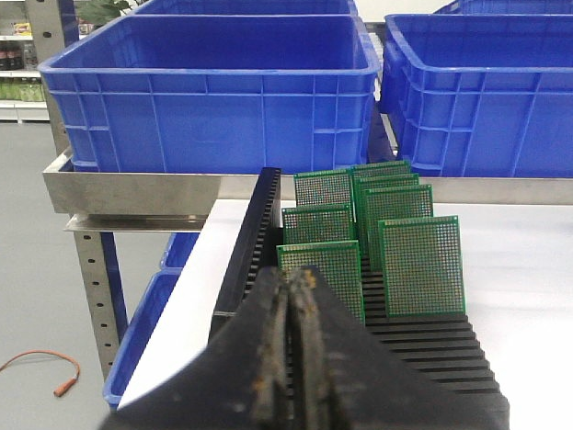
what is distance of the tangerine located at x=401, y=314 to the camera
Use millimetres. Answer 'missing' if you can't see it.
missing
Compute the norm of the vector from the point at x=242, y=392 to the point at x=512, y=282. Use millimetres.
About 452 mm
